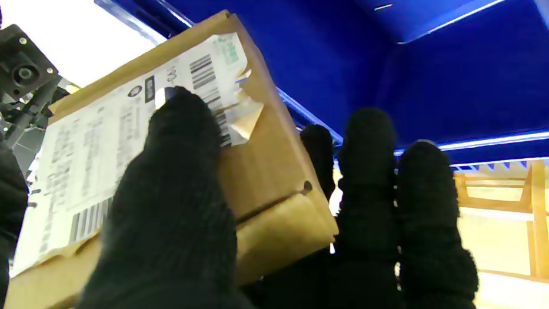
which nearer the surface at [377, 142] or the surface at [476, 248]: surface at [377, 142]
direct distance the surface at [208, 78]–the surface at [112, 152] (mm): 43
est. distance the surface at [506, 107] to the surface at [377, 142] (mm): 146
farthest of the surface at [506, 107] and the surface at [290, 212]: surface at [506, 107]
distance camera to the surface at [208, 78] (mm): 118
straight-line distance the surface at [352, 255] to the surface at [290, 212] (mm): 36
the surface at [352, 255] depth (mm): 107
